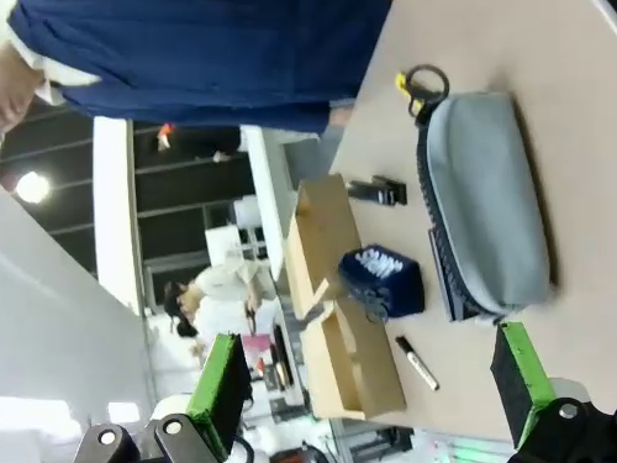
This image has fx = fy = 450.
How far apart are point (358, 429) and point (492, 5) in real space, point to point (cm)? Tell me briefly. Best guess: 252.1 centimetres.
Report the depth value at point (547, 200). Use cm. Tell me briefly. Roughly 36.6 centimetres.
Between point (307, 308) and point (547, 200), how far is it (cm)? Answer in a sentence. That's roughly 81.7 centimetres.
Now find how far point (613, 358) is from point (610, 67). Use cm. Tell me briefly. Best guess: 23.4 centimetres.
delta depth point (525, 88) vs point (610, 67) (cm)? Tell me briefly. 10.1 centimetres behind.
